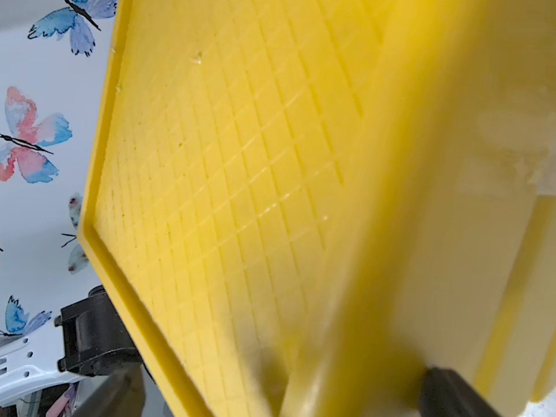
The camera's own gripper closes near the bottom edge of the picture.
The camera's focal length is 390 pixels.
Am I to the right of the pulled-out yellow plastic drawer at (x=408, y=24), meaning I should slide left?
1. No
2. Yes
1.
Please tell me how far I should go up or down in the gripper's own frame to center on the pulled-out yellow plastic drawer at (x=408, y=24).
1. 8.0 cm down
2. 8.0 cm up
2.
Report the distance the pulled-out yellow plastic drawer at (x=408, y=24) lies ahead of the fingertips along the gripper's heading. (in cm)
0.8 cm.
